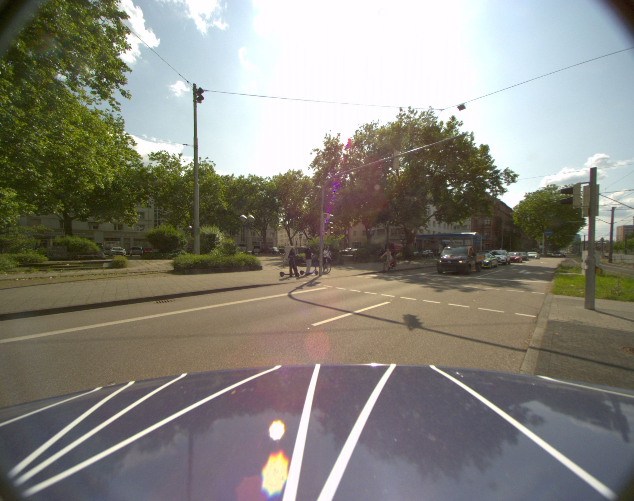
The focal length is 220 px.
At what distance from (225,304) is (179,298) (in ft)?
5.98

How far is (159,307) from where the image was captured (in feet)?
22.4

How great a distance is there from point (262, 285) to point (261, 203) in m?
36.4

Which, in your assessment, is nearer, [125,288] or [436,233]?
[125,288]

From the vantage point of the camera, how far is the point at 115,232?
161 feet

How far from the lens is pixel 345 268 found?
17413 millimetres

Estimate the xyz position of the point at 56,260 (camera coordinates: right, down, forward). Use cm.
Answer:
(-2399, 68, 2039)

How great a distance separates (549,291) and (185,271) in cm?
1660

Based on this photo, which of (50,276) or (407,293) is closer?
(407,293)

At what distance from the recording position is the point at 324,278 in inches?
505

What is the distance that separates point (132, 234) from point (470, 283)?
6412 cm

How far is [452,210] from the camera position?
100 feet

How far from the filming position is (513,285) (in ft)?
34.3

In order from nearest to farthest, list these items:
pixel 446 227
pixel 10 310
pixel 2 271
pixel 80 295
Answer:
pixel 10 310
pixel 80 295
pixel 2 271
pixel 446 227

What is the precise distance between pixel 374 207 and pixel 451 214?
11.3 meters

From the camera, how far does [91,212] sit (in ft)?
102

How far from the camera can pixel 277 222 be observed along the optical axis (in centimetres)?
6237

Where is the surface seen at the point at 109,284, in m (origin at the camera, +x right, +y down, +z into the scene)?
(-8.68, 1.32, 9.27)

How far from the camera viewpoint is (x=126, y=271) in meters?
13.2

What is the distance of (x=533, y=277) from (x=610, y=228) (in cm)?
3099

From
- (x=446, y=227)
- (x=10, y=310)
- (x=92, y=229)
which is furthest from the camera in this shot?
(x=446, y=227)

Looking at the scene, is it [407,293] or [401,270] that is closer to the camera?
[407,293]

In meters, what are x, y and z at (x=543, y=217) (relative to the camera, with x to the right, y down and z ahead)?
(64.83, -10.22, 63.99)
